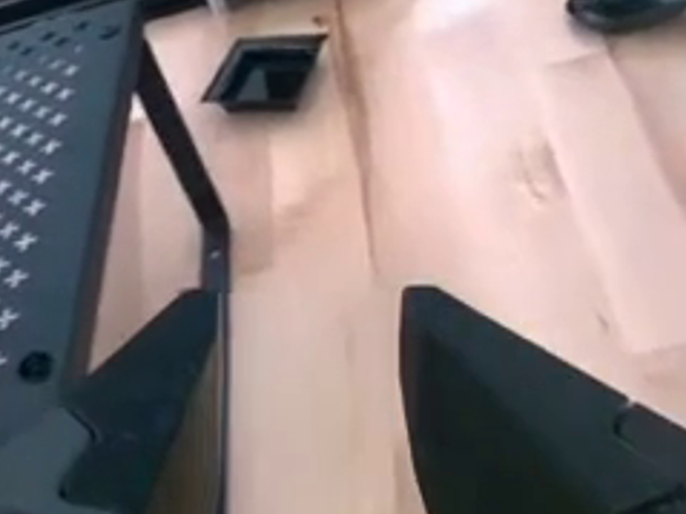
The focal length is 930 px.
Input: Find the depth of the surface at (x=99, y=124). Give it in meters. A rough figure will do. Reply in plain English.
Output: Close to 0.32 m.
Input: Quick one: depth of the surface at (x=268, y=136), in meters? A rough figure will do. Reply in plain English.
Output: I'd estimate 0.52 m.
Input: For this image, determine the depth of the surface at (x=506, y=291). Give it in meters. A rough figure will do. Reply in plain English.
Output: I'd say 0.41 m.
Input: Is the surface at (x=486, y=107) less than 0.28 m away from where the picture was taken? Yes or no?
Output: No.
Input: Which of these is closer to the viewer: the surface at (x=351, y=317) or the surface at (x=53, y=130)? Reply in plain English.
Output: Pretty sure it's the surface at (x=53, y=130).
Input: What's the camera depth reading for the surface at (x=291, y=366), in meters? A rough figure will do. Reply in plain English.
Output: 0.41 m.
